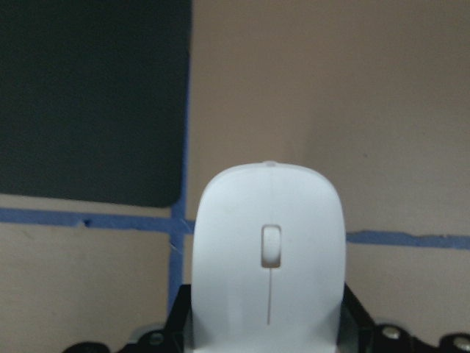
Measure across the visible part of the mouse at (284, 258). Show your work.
Real span ≈ 5.8 cm
Opposite edges: (193, 254), (345, 261)
Span in the image = √((345 − 193)² + (261 − 254)²) = 152 px
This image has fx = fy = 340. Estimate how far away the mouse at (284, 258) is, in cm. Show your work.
Depth = focal length × real span / span in the image = 340 × 5.8 / 152 = 13.0 cm
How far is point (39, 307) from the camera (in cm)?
22.7
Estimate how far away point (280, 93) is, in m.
0.21
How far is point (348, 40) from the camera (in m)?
0.20
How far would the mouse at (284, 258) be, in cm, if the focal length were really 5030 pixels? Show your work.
Depth = focal length × real span / span in the image = 5030 × 5.8 / 152 = 191.9 cm
